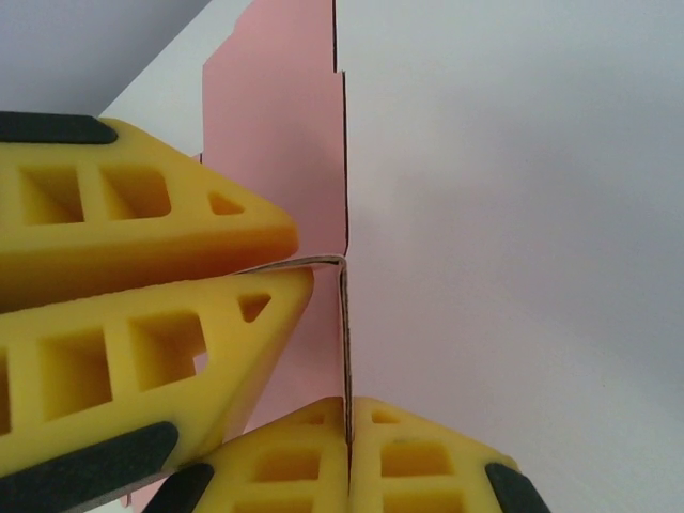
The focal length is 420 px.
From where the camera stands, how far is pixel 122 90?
0.60 m

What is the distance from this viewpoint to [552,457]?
0.719 ft

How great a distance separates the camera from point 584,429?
21.9 centimetres

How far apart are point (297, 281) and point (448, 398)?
0.20 metres

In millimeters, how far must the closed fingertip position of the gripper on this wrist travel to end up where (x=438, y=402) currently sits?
175

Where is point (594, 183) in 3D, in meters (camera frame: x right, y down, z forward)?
(0.163, -0.047, 0.269)

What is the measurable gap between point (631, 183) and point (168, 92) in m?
0.48

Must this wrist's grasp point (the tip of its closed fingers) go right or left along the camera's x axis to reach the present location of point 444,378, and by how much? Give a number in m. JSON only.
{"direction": "right", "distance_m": 0.060}

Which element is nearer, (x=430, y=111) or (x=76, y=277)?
(x=76, y=277)

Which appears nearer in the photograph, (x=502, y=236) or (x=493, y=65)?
(x=502, y=236)

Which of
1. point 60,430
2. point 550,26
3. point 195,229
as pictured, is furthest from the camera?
point 550,26

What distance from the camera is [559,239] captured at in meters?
0.26

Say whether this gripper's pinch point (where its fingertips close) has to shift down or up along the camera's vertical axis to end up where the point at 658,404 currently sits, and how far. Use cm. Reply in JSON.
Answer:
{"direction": "down", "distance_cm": 4.1}

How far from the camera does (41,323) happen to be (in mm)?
54

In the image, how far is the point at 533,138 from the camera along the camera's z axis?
0.975ft

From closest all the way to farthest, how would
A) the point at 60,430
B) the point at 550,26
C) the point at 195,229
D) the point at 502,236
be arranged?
the point at 60,430
the point at 195,229
the point at 502,236
the point at 550,26

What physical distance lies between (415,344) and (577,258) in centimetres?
11.3

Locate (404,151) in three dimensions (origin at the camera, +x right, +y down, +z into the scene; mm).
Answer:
(48, -84, 334)

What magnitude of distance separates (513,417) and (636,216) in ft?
0.47

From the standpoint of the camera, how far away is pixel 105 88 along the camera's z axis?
581 millimetres

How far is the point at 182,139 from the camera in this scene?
0.45m

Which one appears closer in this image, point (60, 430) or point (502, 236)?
point (60, 430)

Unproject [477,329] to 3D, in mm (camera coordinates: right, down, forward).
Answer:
(83, 46, 259)

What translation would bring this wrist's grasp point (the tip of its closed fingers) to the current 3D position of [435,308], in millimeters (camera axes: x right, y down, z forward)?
(59, -1, 181)

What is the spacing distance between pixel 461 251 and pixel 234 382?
9.54 inches

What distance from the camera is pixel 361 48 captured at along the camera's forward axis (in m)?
0.40

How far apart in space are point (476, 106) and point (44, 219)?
1.060 feet
